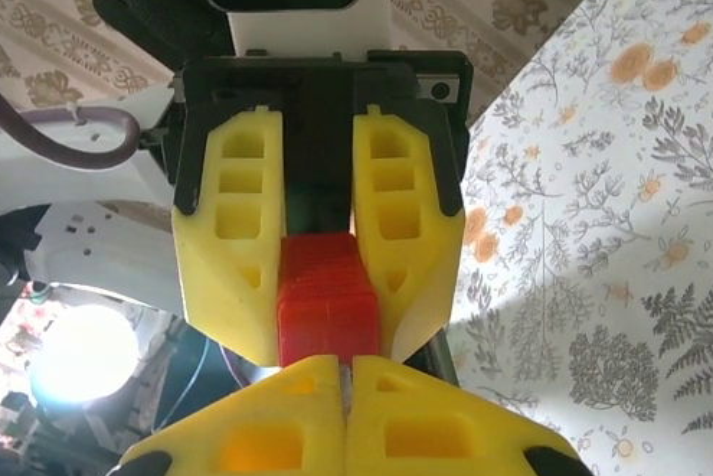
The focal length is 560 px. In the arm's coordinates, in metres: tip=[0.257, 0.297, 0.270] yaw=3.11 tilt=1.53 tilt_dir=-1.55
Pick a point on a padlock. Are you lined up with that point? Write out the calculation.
Padlock: at (329, 302)
Where the gripper would land if lowered straight down: below the picture
Error right in the picture: about -0.002 m
Error up in the picture: about 0.020 m
Picture right, in the arm's axes = (cos(yaw), sin(yaw)) = (cos(3.11), sin(3.11)) = (-1.000, 0.032)
Picture up, in the arm's axes = (-sin(yaw), cos(yaw)) = (-0.032, -1.000)
Move = error right * picture right + error up * picture up = -0.002 * (-1.000, 0.032) + 0.020 * (-0.032, -1.000) = (0.001, -0.020) m
New position = tip + move = (0.257, 0.297) + (0.001, -0.020) = (0.258, 0.277) m
Distance to move = sqrt(0.001^2 + (-0.020)^2) = 0.02002 m
Lined up (within 0.02 m)? 0.02002 >= 0.02, so no
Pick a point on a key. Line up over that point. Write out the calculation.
Key: at (346, 391)
Where the gripper would land if lowered straight down: below the picture
Error right in the picture: about 0.009 m
Error up in the picture: about -0.011 m (measured in the arm's xy plane; from this camera angle, the point appears above the landing spot)
Picture right, in the arm's axes = (cos(yaw), sin(yaw)) = (cos(3.11), sin(3.11)) = (-1.000, 0.032)
Picture up, in the arm's axes = (-sin(yaw), cos(yaw)) = (-0.032, -1.000)
Move = error right * picture right + error up * picture up = 0.009 * (-1.000, 0.032) + (-0.011) * (-0.032, -1.000) = (-0.009, 0.011) m
New position = tip + move = (0.257, 0.297) + (-0.009, 0.011) = (0.248, 0.308) m
Distance to move = sqrt((-0.009)^2 + 0.011^2) = 0.014 m
Lined up to begin with (within 0.02 m)? 0.014 < 0.02, so yes
